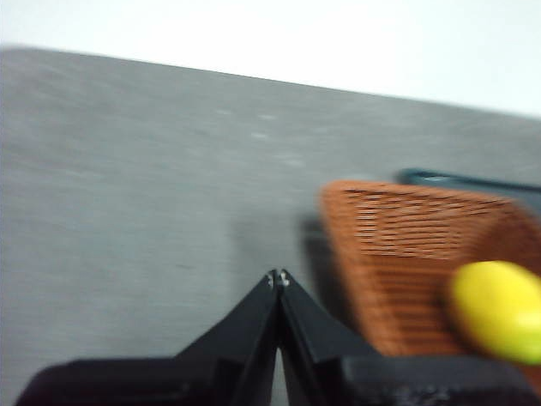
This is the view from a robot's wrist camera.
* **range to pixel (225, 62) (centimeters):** 70.6
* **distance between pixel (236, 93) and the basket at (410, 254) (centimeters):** 41.7
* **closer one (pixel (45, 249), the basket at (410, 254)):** pixel (45, 249)
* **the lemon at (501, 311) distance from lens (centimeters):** 23.7
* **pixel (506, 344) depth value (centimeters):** 22.9
